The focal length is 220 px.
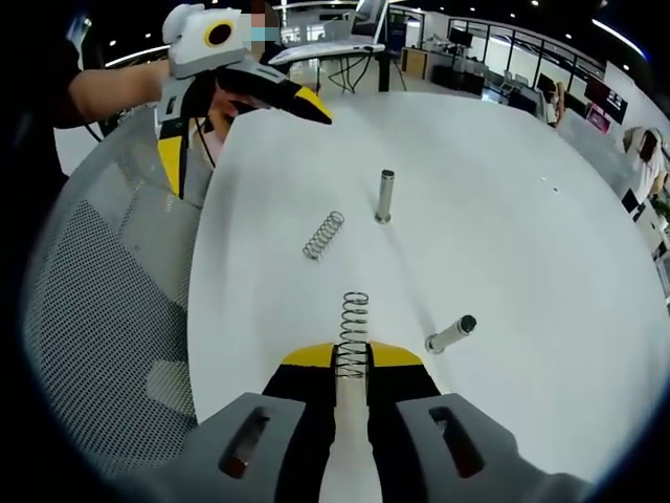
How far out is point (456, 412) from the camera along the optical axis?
45 mm

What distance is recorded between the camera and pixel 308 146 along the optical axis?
12.78 inches

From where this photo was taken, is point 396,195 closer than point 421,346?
No

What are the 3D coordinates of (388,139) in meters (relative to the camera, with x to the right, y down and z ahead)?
(0.073, -0.177, 0.331)

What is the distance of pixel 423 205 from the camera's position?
9.33 inches

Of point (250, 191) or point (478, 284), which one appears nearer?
point (478, 284)

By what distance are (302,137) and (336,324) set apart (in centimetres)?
31.4

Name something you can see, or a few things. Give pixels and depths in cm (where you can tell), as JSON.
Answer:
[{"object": "grey mesh chair", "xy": [115, 305]}, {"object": "loose spring", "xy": [324, 233], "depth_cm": 21.5}]

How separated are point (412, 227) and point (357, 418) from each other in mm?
180

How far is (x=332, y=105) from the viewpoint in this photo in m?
0.450

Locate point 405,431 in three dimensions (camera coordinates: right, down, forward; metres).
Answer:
(0.016, 0.049, 0.042)

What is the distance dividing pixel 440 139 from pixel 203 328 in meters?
0.436

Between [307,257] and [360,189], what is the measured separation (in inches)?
4.28

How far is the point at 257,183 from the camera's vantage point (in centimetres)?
27.2

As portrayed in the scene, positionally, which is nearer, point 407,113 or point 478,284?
point 478,284

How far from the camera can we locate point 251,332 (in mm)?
159

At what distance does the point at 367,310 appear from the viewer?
0.169m

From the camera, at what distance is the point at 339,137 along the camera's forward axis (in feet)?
1.109
